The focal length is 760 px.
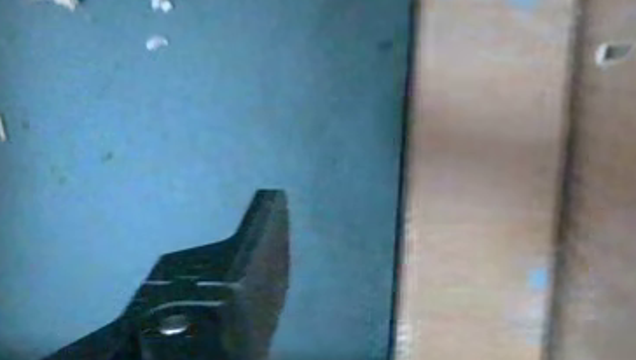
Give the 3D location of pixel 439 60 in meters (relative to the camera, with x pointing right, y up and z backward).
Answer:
(0.039, 0.038, -0.243)

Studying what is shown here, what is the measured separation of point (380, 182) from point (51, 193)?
12.4 centimetres

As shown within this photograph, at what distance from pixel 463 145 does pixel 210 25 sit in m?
0.110

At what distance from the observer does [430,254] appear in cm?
25.5

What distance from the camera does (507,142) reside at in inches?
9.69

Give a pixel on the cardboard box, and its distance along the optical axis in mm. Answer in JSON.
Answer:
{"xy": [486, 163], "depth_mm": 248}

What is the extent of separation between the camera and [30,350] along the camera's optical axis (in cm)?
31.8

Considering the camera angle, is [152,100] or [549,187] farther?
[152,100]

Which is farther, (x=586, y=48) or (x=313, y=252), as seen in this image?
(x=313, y=252)

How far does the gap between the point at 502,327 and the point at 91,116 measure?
0.560ft

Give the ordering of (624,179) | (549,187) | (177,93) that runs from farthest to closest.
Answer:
1. (177,93)
2. (549,187)
3. (624,179)

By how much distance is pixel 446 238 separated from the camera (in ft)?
0.832

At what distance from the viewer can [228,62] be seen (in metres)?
0.297

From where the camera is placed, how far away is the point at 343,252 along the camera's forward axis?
0.308m

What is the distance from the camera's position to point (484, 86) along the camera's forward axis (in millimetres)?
243

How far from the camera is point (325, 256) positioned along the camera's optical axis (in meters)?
0.309

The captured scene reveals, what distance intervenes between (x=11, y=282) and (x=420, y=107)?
17.5 cm

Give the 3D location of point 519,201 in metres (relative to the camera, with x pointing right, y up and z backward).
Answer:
(0.068, -0.007, -0.249)
